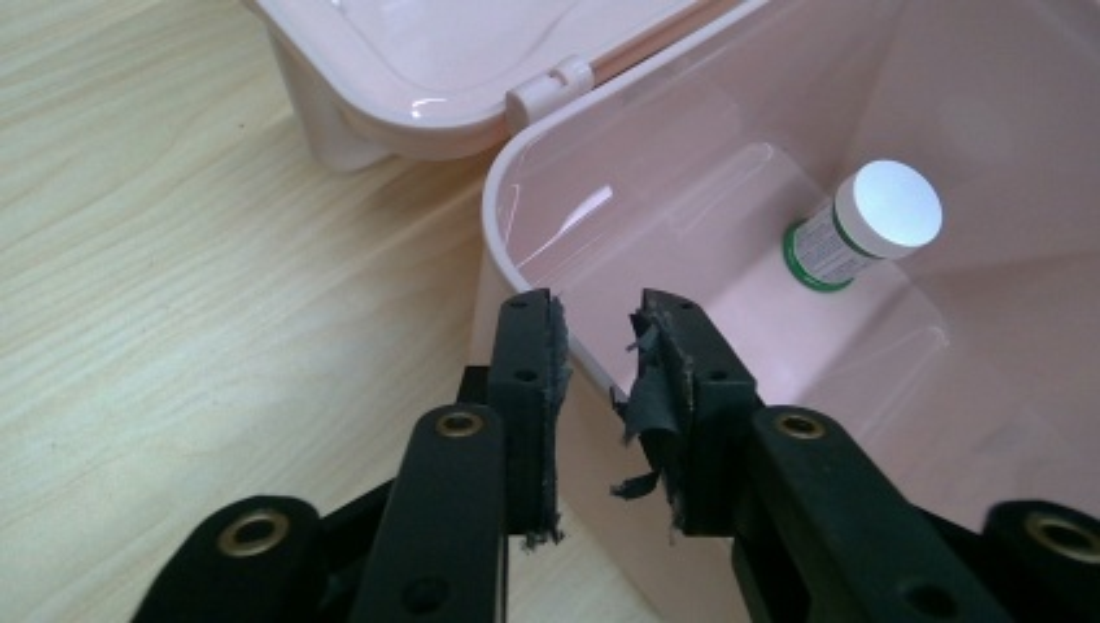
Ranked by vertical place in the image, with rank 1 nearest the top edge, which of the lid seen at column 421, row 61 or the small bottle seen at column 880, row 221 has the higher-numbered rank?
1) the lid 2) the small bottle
2

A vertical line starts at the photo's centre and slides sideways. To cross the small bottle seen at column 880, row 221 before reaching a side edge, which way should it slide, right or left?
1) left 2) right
2

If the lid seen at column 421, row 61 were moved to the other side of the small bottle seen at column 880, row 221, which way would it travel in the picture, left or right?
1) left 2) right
2

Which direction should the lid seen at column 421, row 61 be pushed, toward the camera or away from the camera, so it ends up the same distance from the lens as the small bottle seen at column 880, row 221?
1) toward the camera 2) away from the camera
2

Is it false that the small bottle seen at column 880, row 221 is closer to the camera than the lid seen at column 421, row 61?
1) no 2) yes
2

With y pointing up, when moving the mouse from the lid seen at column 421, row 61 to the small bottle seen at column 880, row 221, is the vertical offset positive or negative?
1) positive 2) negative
2

